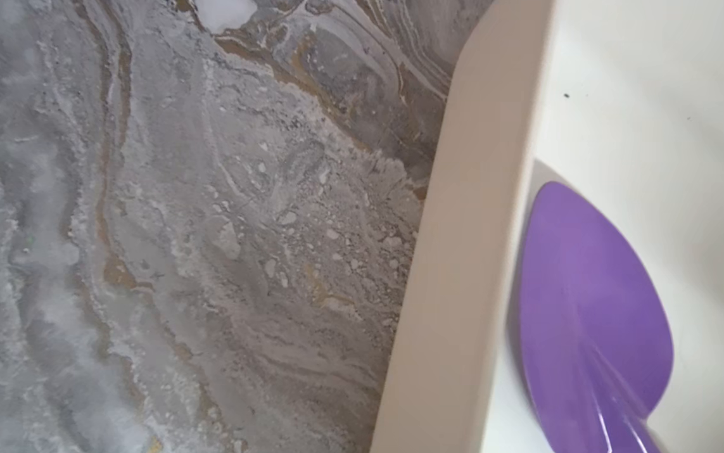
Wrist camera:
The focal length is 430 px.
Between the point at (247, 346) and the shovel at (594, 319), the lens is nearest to the point at (247, 346).
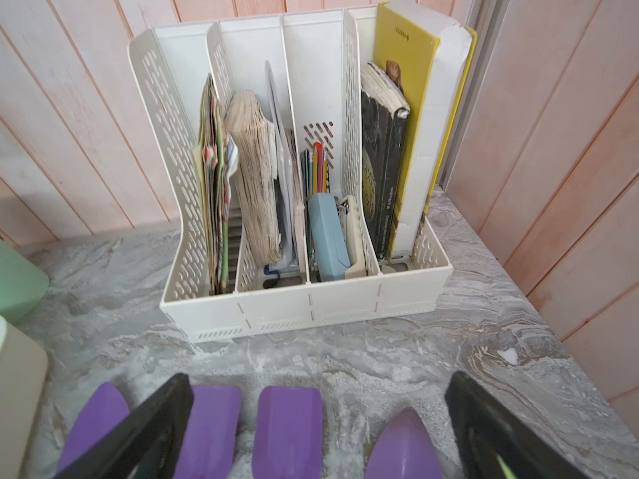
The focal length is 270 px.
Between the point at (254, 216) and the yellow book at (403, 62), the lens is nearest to the yellow book at (403, 62).
